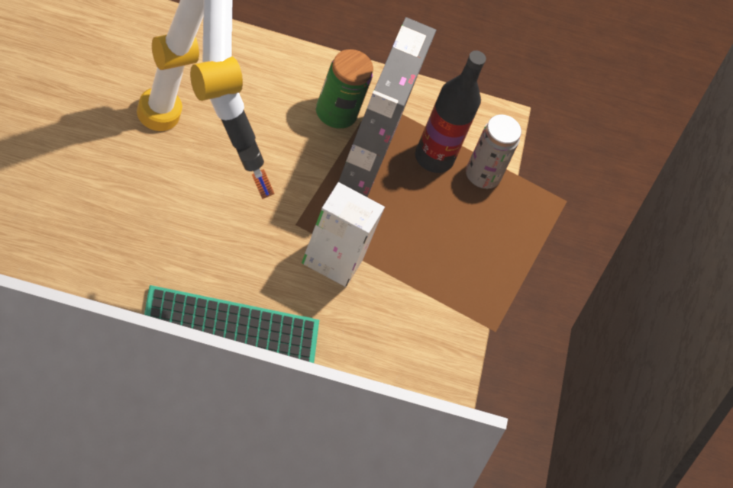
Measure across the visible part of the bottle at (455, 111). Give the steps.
Physical span ~ 7.4 cm
Endpoints: (435, 103), (473, 119)
Apparent span = sqrt((473 - 435)**2 + (119 - 103)**2) = 41 px
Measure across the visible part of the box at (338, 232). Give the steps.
Physical span ~ 9.8 cm
Endpoints: (317, 222), (367, 247)
Apparent span = sqrt((367 - 317)**2 + (247 - 222)**2) = 56 px
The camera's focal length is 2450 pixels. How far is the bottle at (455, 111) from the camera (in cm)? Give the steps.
Distance = focal length * physical span / apparent span = 2450 * 7.4 / 41 = 442.2 cm
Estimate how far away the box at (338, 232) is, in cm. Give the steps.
Distance = focal length * physical span / apparent span = 2450 * 9.8 / 56 = 428.8 cm
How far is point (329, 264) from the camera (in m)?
4.30
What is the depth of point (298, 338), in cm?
422.6
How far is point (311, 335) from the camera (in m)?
4.24
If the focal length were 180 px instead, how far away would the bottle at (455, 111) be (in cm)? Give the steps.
Distance = focal length * physical span / apparent span = 180 * 7.4 / 41 = 32.5 cm
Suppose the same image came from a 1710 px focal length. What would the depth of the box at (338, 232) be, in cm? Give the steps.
Distance = focal length * physical span / apparent span = 1710 * 9.8 / 56 = 299.2 cm
